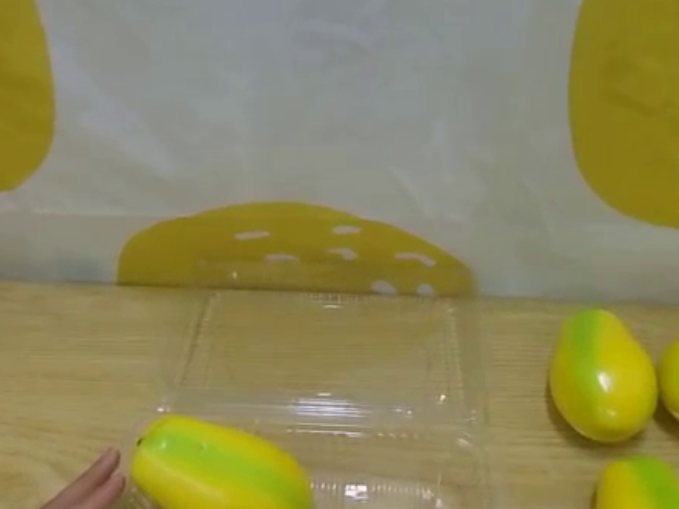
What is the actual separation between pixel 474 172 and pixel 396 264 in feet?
0.404

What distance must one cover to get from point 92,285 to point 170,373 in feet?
0.406

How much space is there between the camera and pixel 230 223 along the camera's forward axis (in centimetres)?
55.0

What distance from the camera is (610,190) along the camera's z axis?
473 millimetres

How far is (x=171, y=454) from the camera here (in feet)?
1.271

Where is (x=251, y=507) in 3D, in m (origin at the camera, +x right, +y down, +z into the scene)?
(-0.049, 0.157, 0.391)

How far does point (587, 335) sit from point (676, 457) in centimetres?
11.0

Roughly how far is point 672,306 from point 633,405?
169 mm

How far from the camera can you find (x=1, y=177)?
51.3 centimetres

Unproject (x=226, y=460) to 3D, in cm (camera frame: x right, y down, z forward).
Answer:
(-6.3, 12.7, 39.2)

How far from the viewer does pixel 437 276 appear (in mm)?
588

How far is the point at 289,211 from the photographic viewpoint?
20.60 inches

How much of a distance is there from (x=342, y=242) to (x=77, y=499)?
0.870 ft

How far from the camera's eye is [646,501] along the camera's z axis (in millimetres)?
381

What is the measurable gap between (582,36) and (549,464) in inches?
11.61

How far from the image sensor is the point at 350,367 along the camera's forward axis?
53.1 centimetres

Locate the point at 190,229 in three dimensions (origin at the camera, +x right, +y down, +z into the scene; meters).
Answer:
(-0.114, -0.021, 0.567)

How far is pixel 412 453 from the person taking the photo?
0.468 m
